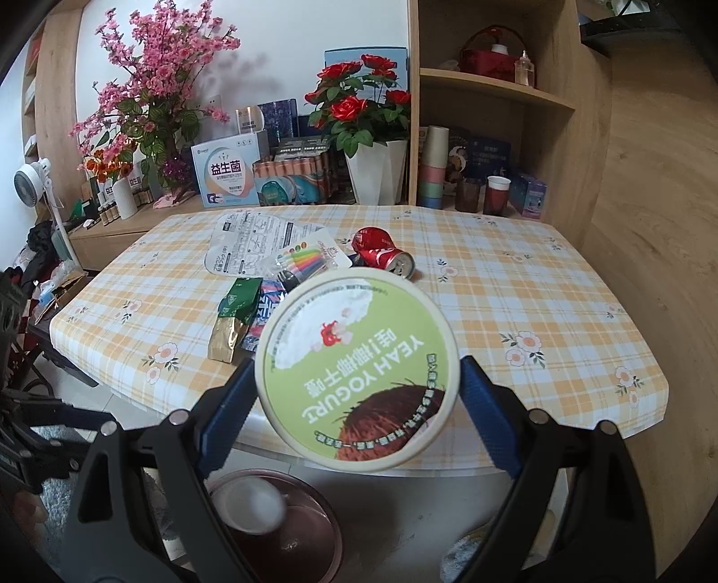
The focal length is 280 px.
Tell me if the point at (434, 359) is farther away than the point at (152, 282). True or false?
False.
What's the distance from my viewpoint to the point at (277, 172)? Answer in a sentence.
The point at (277, 172) appears at a camera distance of 0.679 m.
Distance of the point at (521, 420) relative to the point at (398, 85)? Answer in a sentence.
The distance separating the point at (398, 85) and the point at (521, 420) is roughly 0.938 m.
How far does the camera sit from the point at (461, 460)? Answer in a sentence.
The point at (461, 460) sits 0.208 m from the camera.
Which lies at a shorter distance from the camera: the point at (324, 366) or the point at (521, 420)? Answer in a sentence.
In the depth comparison of the point at (324, 366) and the point at (521, 420), the closer one is the point at (521, 420).
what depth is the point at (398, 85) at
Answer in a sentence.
The depth of the point at (398, 85) is 0.703 m.
